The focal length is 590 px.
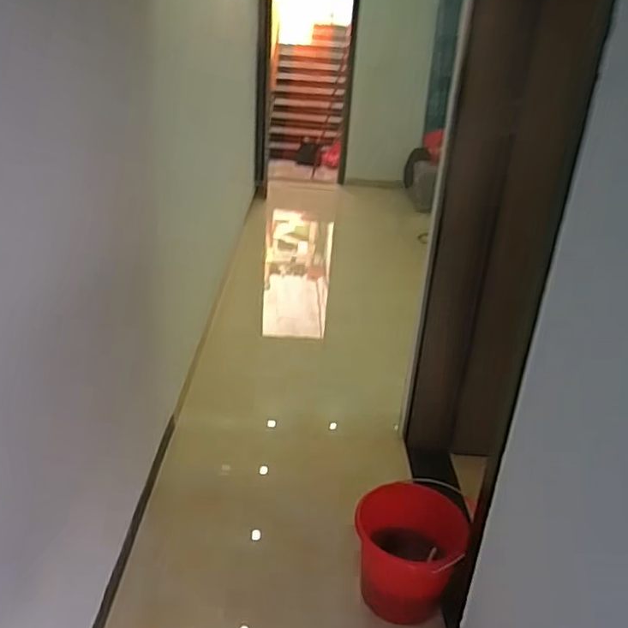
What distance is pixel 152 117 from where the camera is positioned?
6.656ft

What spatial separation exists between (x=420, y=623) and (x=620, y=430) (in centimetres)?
91.3

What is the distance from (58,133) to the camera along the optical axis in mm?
1316

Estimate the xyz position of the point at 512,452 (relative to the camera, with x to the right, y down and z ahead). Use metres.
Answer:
(0.418, 0.292, 1.233)

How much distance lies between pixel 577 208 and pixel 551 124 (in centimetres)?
82.6

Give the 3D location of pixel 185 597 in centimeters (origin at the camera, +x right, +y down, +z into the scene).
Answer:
(-35.0, 77.2, 159.5)

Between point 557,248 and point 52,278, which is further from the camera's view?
point 52,278

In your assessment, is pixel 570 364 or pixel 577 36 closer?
pixel 570 364

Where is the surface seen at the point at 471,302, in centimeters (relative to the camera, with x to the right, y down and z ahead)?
(52.8, -4.0, 195.9)

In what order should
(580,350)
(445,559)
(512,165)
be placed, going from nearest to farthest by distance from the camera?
(580,350) → (445,559) → (512,165)

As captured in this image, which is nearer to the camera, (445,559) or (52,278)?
(52,278)

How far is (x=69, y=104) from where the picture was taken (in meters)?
1.352

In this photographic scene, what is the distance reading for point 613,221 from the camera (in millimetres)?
956

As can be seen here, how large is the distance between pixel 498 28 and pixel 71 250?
1.323 meters

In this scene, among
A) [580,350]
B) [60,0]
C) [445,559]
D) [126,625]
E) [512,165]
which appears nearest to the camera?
[580,350]

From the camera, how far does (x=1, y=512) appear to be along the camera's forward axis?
1178mm

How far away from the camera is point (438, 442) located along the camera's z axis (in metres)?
2.073

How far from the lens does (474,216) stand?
1.889m

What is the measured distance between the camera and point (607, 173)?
3.171ft

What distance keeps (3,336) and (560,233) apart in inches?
44.37

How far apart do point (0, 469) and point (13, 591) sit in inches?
9.68

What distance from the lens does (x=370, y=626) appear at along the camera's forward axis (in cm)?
154.6

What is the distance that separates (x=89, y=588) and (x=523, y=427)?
109.7 cm
